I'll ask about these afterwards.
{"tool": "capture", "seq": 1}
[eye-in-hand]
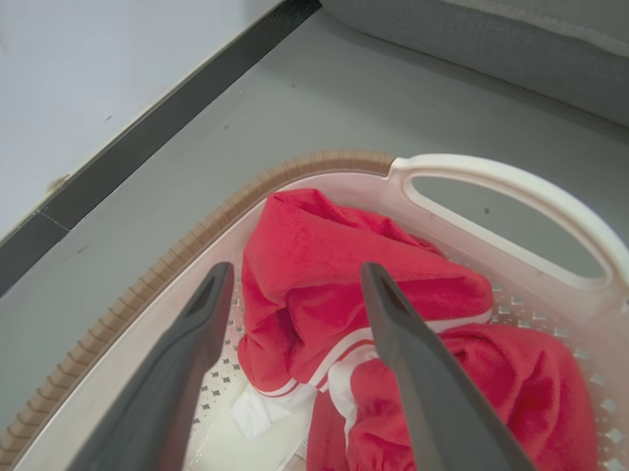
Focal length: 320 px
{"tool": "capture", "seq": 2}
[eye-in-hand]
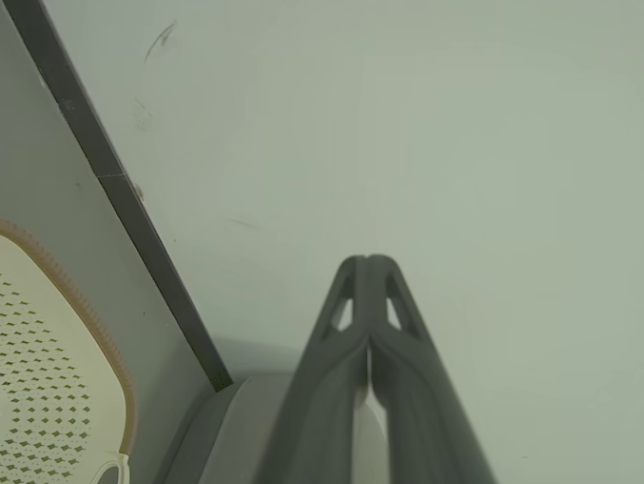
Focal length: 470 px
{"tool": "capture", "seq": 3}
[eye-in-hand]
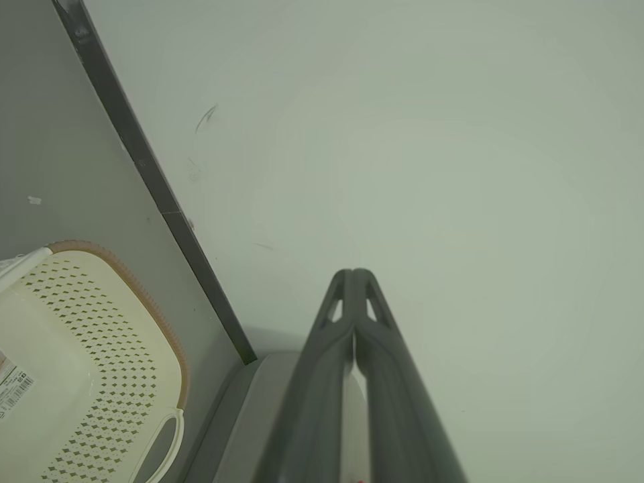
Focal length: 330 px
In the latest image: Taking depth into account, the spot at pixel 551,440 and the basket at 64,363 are 111.9 cm apart.
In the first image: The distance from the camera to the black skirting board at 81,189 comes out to 33.3 cm.
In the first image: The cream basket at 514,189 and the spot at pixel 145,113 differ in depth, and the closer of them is the cream basket at 514,189.
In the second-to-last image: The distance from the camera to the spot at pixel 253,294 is 74.2 cm.
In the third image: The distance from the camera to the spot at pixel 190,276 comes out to 72.7 cm.
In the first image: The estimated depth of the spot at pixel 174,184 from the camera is 36.1 cm.
